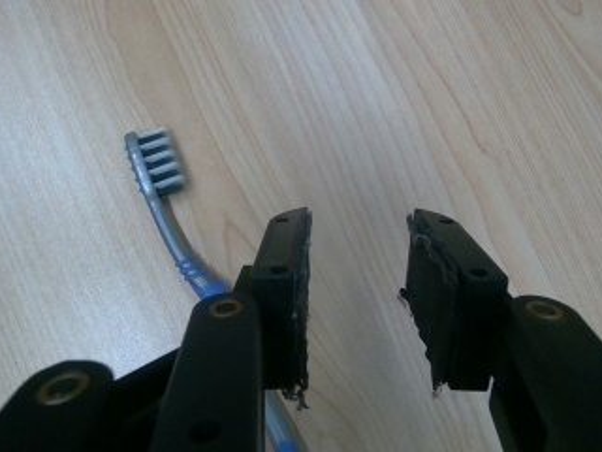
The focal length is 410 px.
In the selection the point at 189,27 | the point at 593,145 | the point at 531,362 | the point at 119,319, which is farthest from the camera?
the point at 593,145

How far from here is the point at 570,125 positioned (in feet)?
0.685

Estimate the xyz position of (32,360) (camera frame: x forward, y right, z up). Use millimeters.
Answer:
(160, -102, -52)

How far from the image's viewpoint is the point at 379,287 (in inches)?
7.17

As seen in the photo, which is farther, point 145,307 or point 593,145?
point 593,145

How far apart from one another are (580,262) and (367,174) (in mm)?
118

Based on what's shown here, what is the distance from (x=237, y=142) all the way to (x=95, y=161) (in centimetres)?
5.9

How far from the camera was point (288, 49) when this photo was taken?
0.192m

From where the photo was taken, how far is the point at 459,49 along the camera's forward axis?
0.205 m

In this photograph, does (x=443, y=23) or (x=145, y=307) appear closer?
(x=145, y=307)

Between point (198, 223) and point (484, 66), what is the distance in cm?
16.3

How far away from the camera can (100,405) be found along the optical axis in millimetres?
55

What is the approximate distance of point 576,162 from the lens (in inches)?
8.11

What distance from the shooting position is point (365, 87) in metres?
0.195

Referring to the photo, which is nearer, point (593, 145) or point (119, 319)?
point (119, 319)

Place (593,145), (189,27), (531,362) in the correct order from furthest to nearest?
(593,145), (189,27), (531,362)

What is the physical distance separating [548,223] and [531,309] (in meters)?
0.157

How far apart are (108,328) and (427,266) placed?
0.133 meters

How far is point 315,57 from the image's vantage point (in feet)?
0.635

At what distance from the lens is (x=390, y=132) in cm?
19.4

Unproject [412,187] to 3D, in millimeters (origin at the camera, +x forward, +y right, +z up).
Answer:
(191, 53, 18)

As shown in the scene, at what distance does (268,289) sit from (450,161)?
5.91 inches

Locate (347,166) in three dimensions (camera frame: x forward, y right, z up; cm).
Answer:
(18.8, 2.2, 2.7)
